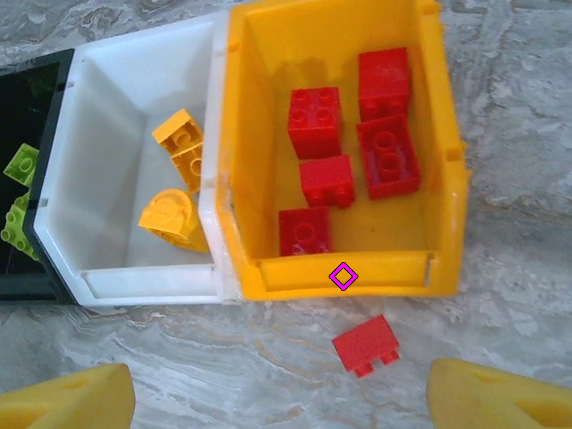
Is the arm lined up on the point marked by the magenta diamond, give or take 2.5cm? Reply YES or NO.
NO

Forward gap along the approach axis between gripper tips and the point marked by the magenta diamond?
11.1cm

